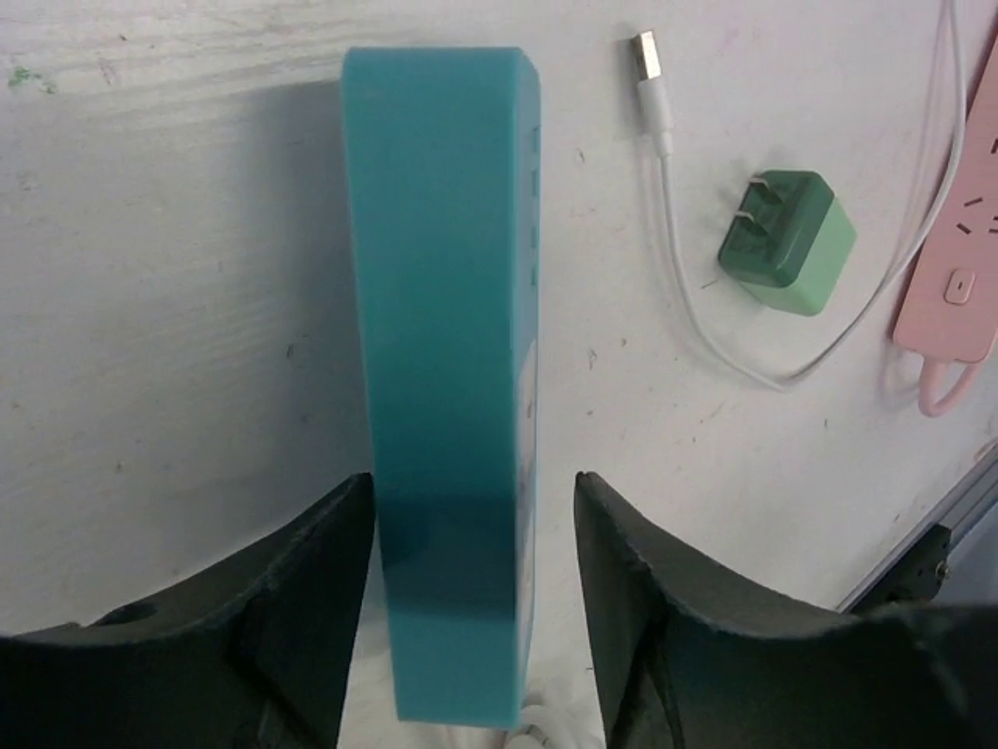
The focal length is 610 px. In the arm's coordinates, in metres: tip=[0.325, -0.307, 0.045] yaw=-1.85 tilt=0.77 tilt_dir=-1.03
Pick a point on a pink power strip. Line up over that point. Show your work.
Pink power strip: at (947, 320)
Going straight down, the gripper lands at: (475, 480)
Gap right in the picture ≈ 0.301 m
Gap up in the picture ≈ 0.004 m
Picture right, in the arm's axes = (cos(yaw), sin(yaw)) = (cos(-1.85), sin(-1.85)) = (-0.276, -0.961)
Picture up, in the arm's axes = (-sin(yaw), cos(yaw)) = (0.961, -0.276)
Move = gap right × picture right + gap up × picture up = 0.301 × (-0.276, -0.961) + 0.004 × (0.961, -0.276) = (-0.079, -0.290) m
New position = tip + move = (0.325, -0.307) + (-0.079, -0.290) = (0.246, -0.597) m
Length of the move = √((-0.079)² + (-0.290)²) = 0.301 m
Already lined up (within 0.02 m)? 0.301 ≥ 0.02, so no
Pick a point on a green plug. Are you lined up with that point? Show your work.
Green plug: at (791, 234)
Going straight down, the gripper lands at: (475, 480)
Gap right in the picture ≈ 0.136 m
Gap up in the picture ≈ 0.054 m
Picture right, in the arm's axes = (cos(yaw), sin(yaw)) = (cos(-1.85), sin(-1.85)) = (-0.276, -0.961)
Picture up, in the arm's axes = (-sin(yaw), cos(yaw)) = (0.961, -0.276)
Move = gap right × picture right + gap up × picture up = 0.136 × (-0.276, -0.961) + 0.054 × (0.961, -0.276) = (0.014, -0.146) m
New position = tip + move = (0.325, -0.307) + (0.014, -0.146) = (0.339, -0.453) m
Length of the move = √(0.014² + (-0.146)²) = 0.147 m
Lined up (within 0.02 m)? 0.147 ≥ 0.02, so no
